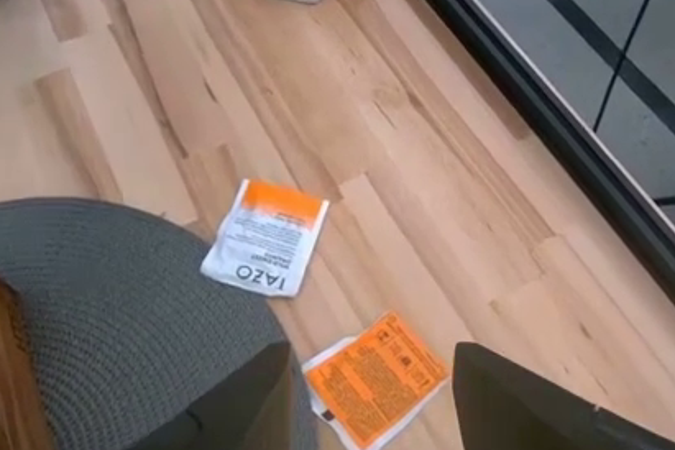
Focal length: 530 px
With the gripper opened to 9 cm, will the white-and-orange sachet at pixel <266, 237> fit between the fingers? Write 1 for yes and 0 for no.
1
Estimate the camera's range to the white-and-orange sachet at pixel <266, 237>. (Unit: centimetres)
34.9
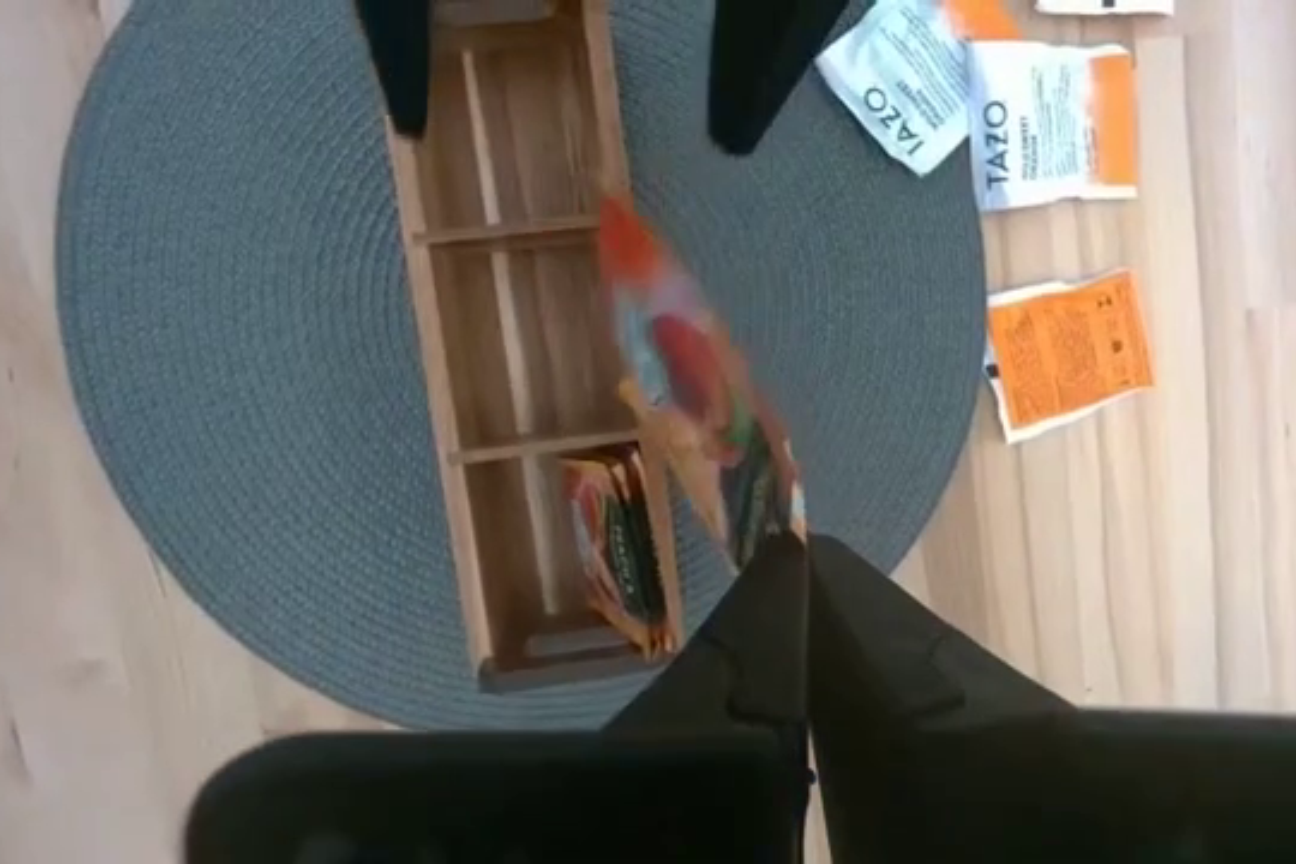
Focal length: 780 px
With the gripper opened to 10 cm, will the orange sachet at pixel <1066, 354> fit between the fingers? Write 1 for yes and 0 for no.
1
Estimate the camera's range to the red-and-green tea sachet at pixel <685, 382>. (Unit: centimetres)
13.0
